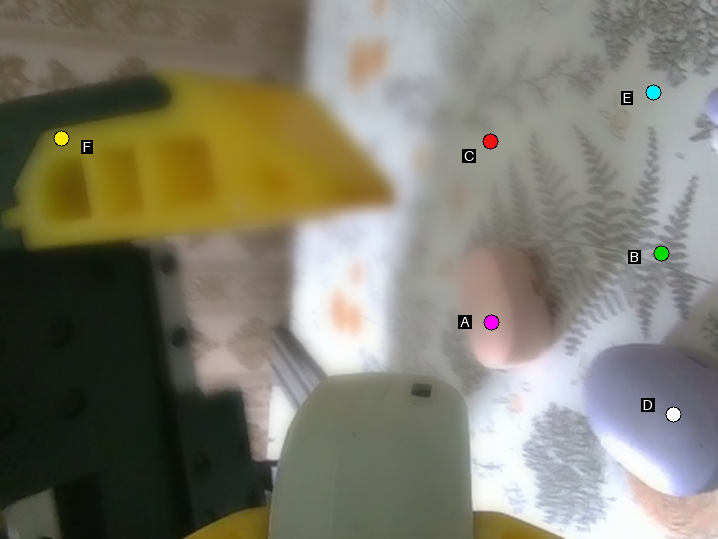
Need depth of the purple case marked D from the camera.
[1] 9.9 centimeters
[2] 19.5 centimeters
2
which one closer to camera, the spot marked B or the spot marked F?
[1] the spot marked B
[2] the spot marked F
2
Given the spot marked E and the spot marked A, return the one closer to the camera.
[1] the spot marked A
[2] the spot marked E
2
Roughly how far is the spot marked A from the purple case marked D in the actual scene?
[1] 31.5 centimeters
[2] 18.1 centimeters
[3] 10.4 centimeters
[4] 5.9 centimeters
3
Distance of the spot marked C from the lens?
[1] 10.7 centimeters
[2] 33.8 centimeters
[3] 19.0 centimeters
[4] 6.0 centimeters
2
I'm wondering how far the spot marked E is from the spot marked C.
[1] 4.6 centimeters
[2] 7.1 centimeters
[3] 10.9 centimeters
3
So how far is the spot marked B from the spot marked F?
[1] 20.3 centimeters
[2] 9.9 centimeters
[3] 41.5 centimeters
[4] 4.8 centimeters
1
